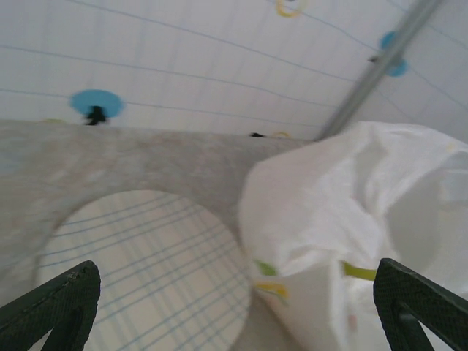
> Relative to the gripper, is the blue-gridded white plate @ (171, 263) on the left?
A) Yes B) No
A
> If I'm looking through this camera, how far away is the blue-gridded white plate @ (171, 263)?
A) 14.9 in B) 8.2 in C) 4.5 in
A
